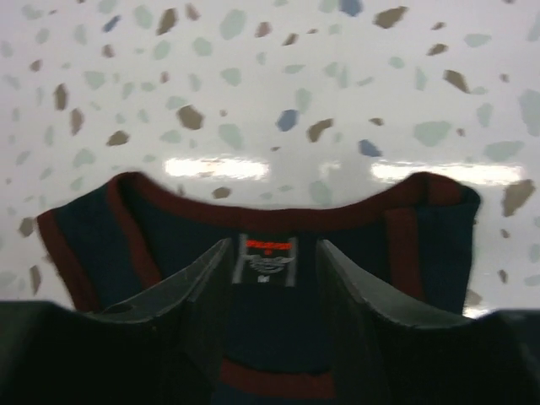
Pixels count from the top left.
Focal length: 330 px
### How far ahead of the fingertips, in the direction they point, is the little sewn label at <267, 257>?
~1.5 inches

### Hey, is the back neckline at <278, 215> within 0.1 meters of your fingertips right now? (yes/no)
yes

